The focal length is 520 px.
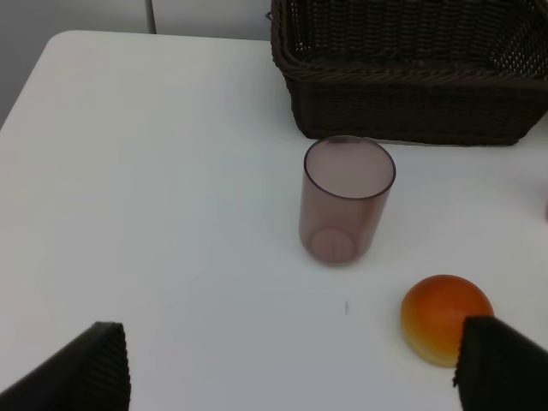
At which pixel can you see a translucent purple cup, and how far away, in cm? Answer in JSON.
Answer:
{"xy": [347, 199], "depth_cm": 37.9}

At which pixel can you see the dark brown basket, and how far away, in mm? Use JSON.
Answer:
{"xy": [411, 103], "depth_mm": 498}

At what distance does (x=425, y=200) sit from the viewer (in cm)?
51.5

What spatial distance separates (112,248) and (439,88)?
12.85 inches

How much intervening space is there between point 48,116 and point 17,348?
272 millimetres

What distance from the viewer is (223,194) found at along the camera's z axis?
50.8 centimetres

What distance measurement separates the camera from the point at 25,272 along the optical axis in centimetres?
44.1

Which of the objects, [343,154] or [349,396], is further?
[343,154]

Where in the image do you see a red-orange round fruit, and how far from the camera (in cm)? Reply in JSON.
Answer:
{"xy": [445, 318], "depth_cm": 38.2}

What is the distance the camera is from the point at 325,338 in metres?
0.41

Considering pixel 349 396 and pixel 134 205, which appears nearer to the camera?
pixel 349 396

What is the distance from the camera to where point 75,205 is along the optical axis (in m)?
0.49

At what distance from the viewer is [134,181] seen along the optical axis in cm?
51.4

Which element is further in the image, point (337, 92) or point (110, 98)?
point (110, 98)

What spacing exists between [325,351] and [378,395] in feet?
0.16

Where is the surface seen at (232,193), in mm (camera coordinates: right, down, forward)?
(-40, -9, 509)

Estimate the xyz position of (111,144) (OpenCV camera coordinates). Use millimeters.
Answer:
(-168, -61, 546)

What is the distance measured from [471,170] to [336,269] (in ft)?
0.65

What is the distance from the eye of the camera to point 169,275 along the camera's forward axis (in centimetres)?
44.5

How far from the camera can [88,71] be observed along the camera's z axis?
62.4 cm
